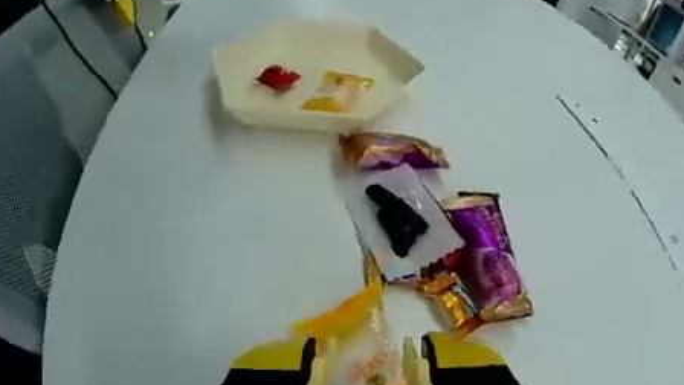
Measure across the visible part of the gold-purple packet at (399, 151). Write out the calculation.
True span ≈ 8.1 cm
Edge pixels: (342, 151), (443, 151)
Apparent span = 443 - 342 = 101 px
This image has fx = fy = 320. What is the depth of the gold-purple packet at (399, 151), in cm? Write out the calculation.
Depth = focal length · true span / apparent span = 320 · 8.1 / 101 = 25.7 cm
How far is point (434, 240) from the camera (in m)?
0.195
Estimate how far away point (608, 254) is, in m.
0.230
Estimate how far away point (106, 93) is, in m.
0.289
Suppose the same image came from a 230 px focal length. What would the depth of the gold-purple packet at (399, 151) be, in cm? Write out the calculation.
Depth = focal length · true span / apparent span = 230 · 8.1 / 101 = 18.4 cm
